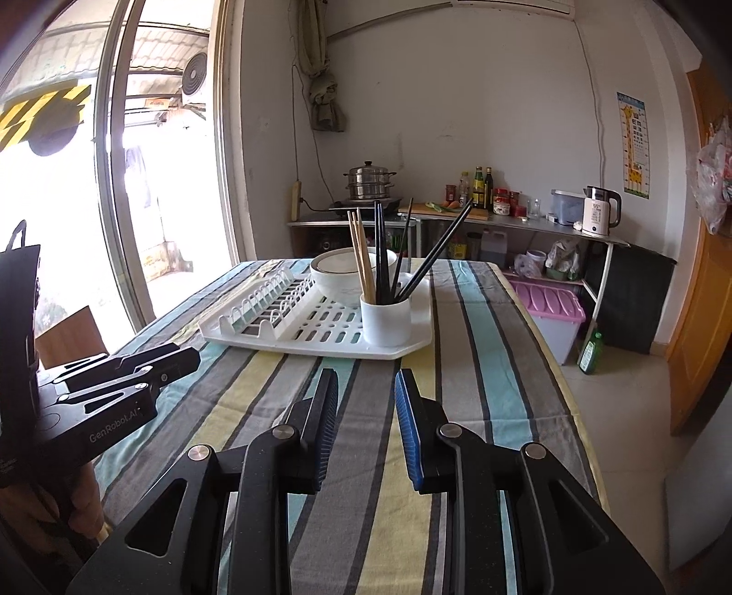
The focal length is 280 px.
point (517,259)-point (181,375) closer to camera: point (181,375)
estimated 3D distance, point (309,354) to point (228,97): 1.412 m
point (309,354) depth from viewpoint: 0.364 m
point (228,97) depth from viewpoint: 0.992 m
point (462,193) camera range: 1.506 m
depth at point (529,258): 1.380 m
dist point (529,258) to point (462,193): 0.547 m
